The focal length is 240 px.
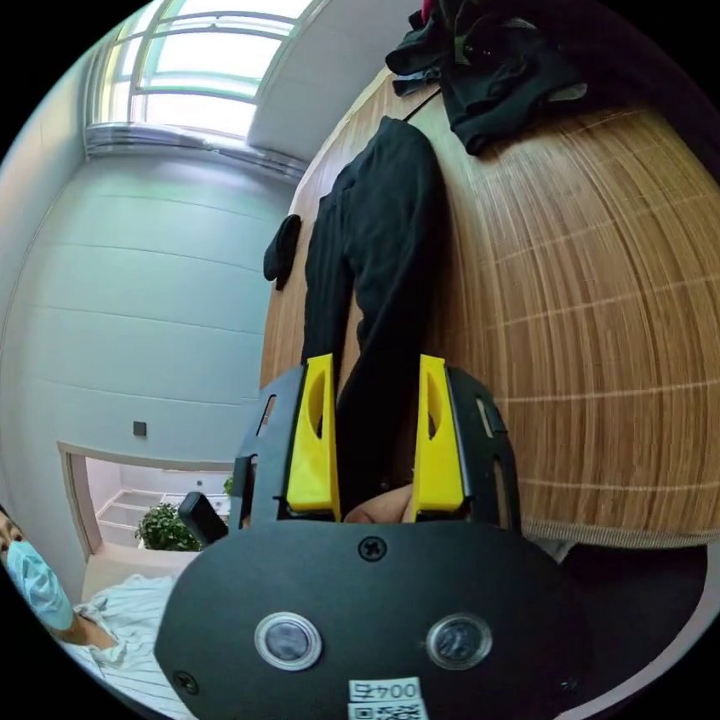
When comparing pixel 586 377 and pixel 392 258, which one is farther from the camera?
pixel 392 258

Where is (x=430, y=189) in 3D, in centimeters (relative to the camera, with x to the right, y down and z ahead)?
(9.4, -24.4, 28.2)

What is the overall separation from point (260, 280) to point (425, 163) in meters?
1.953

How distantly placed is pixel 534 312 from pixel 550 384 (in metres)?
0.068

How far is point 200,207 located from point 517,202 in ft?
8.456

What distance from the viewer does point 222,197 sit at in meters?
1.820

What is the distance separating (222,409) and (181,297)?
944mm

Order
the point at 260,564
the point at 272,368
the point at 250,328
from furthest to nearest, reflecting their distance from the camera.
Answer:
the point at 250,328 → the point at 272,368 → the point at 260,564

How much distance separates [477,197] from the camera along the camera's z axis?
24.6cm

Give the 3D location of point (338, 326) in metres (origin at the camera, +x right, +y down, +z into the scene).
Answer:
(-0.045, -0.069, 0.488)

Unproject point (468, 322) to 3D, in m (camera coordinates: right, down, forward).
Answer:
(0.118, -0.042, 0.243)

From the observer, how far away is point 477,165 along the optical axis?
9.73 inches

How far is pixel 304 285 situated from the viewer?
0.831 metres

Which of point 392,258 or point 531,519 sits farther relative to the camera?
point 392,258

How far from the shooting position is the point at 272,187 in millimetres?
2089

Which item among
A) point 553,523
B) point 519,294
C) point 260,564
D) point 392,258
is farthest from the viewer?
point 392,258

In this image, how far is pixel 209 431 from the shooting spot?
5.080ft

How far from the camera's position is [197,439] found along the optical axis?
1.484m

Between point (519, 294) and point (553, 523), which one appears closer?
point (553, 523)

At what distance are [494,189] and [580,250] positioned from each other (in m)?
0.144

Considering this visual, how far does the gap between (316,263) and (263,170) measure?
2348 mm

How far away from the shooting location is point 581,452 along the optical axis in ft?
0.412

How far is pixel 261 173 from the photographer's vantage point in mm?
1992
